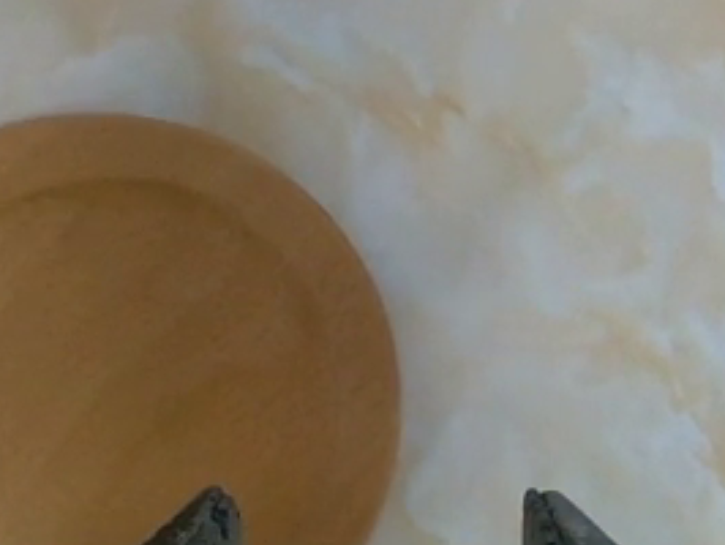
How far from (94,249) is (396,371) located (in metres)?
0.05

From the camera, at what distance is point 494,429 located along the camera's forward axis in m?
0.18

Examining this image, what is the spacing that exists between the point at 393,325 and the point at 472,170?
3.0 cm

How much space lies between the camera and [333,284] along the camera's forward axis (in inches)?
6.76

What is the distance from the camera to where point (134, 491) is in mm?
163

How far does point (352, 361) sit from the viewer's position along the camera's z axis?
0.562ft

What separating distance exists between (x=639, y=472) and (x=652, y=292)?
0.104 ft

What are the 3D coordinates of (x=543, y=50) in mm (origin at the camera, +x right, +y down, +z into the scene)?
(31, -37, 186)

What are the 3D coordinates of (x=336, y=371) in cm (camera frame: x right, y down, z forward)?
(-0.4, 1.6, 17.1)

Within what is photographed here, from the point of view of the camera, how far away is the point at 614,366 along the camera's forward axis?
184 millimetres

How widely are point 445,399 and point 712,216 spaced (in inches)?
2.31

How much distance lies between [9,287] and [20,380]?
14mm

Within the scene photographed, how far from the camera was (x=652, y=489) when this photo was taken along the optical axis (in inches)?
7.23

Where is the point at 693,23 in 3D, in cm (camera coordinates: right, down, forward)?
(5.9, -4.4, 19.2)

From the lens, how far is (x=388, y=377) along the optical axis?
0.17 meters

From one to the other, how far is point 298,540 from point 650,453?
0.210 feet

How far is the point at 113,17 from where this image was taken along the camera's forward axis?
172mm

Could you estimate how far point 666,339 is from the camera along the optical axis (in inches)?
7.33
